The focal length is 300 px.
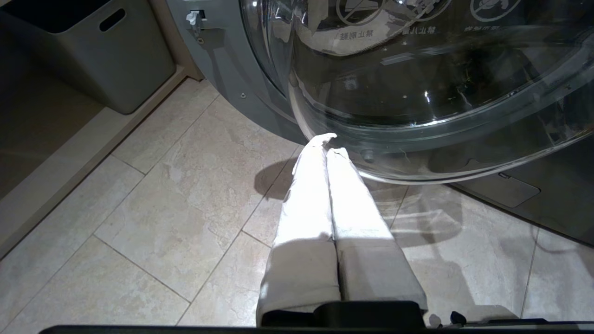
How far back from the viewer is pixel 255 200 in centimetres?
81.5

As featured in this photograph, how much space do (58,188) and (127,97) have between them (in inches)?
12.21

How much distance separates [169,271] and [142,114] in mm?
492

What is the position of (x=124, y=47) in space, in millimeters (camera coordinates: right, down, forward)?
(-453, -321, 779)

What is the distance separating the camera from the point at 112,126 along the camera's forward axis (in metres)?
0.893

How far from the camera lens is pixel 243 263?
2.423 feet

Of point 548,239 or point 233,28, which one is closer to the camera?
point 233,28

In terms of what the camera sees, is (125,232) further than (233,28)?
Yes

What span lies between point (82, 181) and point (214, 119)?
414 millimetres

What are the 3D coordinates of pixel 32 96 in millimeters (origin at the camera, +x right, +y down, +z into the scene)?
(-853, -236, 958)

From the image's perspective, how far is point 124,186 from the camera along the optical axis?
2.768ft

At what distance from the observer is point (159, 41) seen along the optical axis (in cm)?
87.0

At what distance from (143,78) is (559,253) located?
1.195m

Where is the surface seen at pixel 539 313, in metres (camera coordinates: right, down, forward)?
(0.536, 0.319, 0.666)

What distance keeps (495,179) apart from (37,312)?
111.4 centimetres

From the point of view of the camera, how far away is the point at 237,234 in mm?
772

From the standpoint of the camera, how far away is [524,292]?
0.690m

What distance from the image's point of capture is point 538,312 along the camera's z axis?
66.9cm

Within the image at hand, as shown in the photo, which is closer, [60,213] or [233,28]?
[233,28]

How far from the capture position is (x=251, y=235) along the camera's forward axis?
30.32 inches

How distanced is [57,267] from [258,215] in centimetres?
51.9
